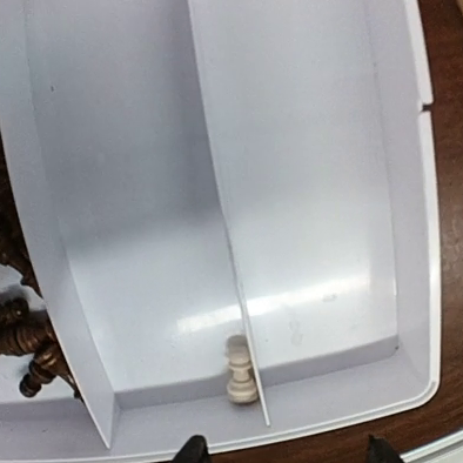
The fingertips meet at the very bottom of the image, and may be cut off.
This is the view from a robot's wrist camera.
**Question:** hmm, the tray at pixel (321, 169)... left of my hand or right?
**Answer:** right

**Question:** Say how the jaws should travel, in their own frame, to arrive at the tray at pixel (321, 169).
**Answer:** right 1.4 centimetres, up 4.8 centimetres, forward 11.2 centimetres

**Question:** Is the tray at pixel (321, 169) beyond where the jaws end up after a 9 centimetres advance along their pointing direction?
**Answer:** yes

